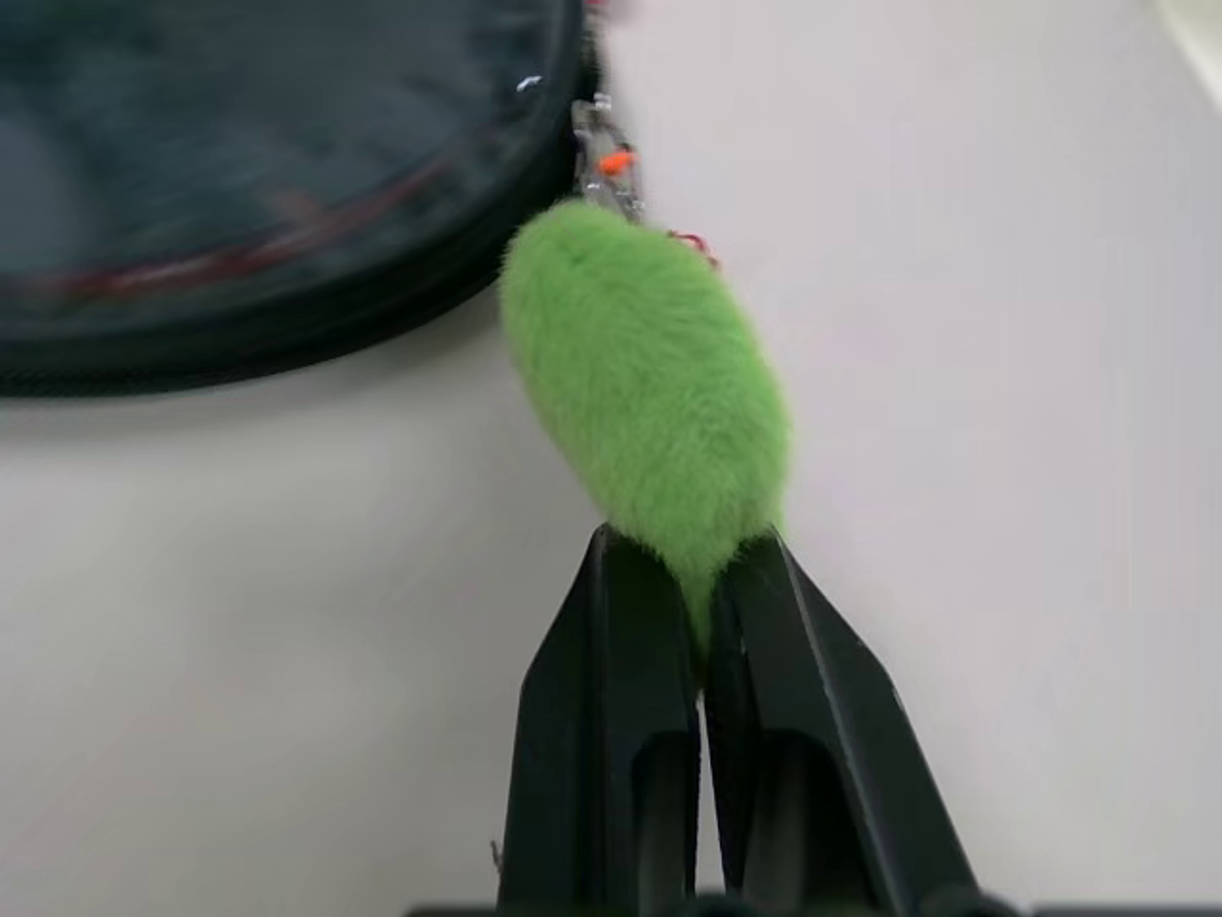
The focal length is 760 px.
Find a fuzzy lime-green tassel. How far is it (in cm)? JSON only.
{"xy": [646, 392], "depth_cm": 8.0}
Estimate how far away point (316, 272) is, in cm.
12.8
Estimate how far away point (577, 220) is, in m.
0.09
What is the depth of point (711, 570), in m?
0.07
